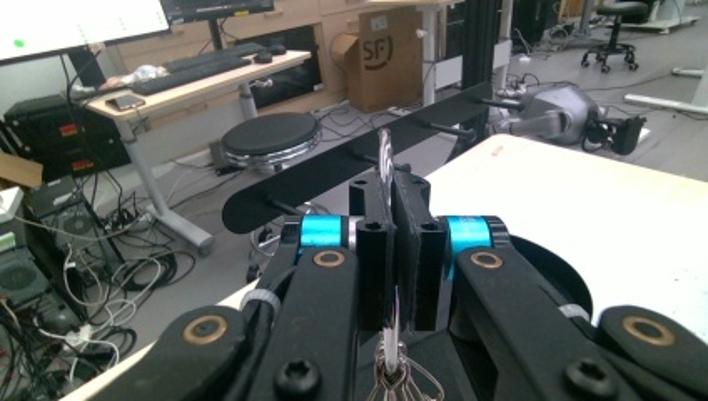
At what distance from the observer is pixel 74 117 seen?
2.094 metres

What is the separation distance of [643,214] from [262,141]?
2.956 feet

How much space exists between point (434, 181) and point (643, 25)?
14.714 feet

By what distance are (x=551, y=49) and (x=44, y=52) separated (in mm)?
3902

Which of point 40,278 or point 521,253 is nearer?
point 521,253

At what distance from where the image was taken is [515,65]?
3.171 meters

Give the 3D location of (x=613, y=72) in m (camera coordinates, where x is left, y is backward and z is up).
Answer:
(-1.983, -2.749, 0.978)

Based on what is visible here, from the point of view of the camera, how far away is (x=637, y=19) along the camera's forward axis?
3604 millimetres

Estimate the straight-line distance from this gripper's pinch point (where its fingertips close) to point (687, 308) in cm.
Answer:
36.1

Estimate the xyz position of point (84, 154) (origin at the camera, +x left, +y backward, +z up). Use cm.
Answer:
(165.4, -220.1, 28.1)

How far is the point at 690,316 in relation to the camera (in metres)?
0.311

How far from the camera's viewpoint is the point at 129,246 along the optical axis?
158.1cm

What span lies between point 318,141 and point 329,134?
1.311 m

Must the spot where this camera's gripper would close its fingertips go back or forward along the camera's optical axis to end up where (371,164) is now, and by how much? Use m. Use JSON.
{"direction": "forward", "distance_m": 0.106}

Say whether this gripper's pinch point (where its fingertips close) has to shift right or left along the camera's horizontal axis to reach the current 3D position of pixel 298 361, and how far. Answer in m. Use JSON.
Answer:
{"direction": "left", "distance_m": 0.017}

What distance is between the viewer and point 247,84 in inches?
70.18

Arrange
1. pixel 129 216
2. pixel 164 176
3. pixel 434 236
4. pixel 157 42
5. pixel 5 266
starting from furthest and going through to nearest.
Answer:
pixel 164 176
pixel 157 42
pixel 129 216
pixel 5 266
pixel 434 236

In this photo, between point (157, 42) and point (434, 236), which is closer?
point (434, 236)

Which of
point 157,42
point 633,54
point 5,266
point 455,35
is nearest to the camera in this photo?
point 5,266

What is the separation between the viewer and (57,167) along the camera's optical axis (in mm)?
2168

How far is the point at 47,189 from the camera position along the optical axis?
1.386m

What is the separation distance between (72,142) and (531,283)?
2.725 m

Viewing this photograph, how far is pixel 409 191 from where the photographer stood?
0.101 m

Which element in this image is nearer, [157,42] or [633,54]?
[157,42]

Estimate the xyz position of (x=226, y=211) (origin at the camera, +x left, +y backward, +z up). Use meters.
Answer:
(0.063, -0.179, -0.005)

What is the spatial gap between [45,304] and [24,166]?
1.253m

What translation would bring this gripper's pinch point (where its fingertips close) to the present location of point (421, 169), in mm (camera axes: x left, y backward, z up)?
(-344, -1796, 170)
